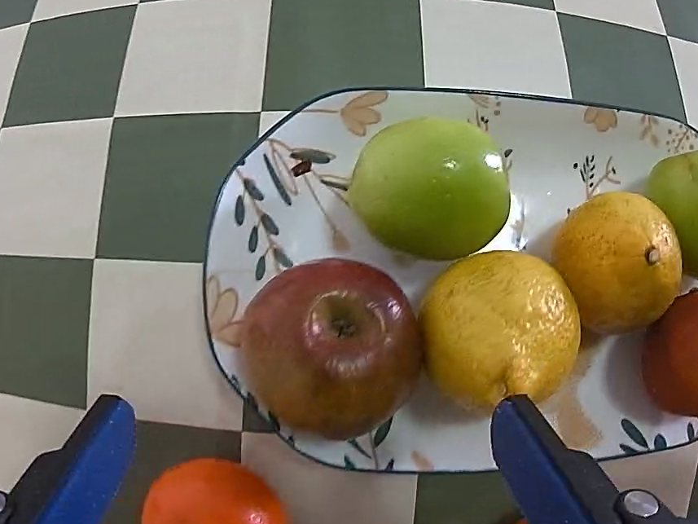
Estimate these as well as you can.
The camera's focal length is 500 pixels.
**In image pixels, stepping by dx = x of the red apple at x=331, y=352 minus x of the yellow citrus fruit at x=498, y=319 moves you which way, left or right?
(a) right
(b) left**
b

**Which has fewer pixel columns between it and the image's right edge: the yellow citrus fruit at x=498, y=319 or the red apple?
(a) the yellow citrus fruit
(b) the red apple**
a

